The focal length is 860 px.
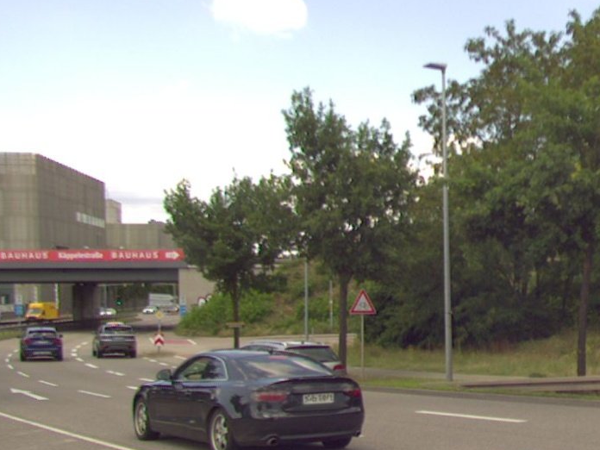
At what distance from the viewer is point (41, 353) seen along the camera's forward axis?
4413 cm

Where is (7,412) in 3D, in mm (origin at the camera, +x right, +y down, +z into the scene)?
(-5883, 3820, 19191)

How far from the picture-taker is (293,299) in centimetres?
7901

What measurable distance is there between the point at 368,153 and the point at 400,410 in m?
18.6

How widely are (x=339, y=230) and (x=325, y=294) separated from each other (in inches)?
2085

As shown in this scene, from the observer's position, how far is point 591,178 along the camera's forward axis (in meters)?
17.5

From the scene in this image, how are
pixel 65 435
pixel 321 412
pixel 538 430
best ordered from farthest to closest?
pixel 65 435 > pixel 538 430 > pixel 321 412

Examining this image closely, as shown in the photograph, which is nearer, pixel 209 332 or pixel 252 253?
pixel 252 253

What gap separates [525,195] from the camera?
1802 cm

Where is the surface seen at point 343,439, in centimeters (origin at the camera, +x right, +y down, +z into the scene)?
(46, 220, 912)

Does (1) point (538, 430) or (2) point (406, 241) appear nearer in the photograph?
(1) point (538, 430)

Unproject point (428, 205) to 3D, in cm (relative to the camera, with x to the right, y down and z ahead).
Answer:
(544, -83, 3631)

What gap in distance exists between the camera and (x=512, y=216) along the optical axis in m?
21.2

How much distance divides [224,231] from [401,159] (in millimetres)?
11035

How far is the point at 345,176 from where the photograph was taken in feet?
92.8

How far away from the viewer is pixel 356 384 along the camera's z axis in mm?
9122

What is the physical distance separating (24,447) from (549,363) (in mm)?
20078

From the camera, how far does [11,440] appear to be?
13.7m

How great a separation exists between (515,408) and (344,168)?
11772mm

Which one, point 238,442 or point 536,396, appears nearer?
point 238,442

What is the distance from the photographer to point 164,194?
39.4 m

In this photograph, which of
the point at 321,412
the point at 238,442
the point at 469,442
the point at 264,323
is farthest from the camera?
the point at 264,323

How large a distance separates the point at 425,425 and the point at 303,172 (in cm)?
1960
